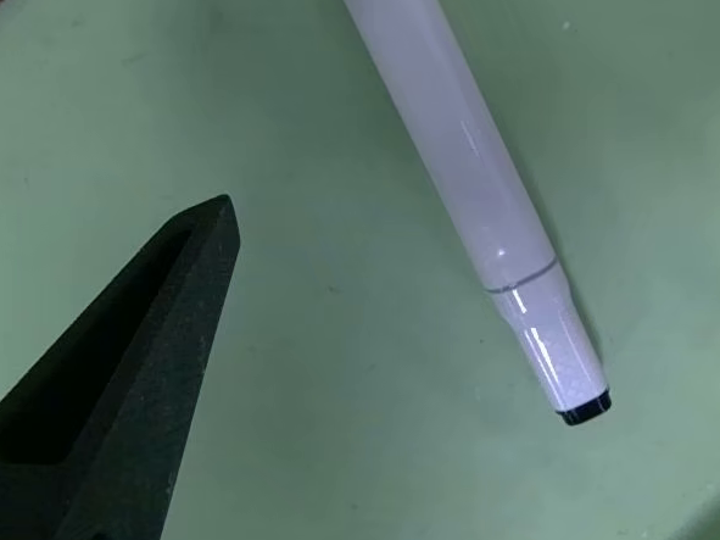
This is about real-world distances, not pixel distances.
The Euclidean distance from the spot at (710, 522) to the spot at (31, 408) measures 6.3 inches.
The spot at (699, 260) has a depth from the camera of 6.4 inches.
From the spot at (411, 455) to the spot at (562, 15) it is 4.0 inches.
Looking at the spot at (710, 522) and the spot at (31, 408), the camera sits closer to the spot at (31, 408).
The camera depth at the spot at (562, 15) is 5.8 inches.
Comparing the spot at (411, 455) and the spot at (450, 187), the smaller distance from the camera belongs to the spot at (450, 187).
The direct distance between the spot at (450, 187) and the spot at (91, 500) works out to 3.5 inches.
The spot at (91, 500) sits 3.0 inches from the camera.
